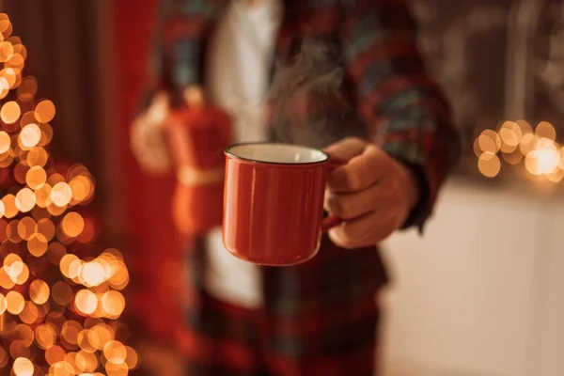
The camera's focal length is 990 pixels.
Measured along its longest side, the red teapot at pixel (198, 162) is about 16.7 cm.
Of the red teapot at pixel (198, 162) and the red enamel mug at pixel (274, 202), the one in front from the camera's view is the red enamel mug.
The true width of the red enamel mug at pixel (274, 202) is 9.6 cm.
